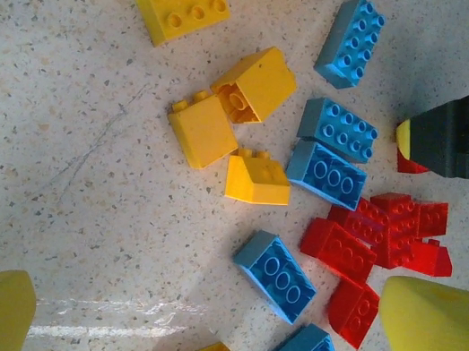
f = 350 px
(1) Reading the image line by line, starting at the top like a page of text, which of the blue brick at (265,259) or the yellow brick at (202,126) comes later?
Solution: The blue brick.
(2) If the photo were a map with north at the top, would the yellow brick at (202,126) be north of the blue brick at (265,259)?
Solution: Yes.
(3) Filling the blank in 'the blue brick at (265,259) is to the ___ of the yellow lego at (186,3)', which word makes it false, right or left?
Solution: Left.
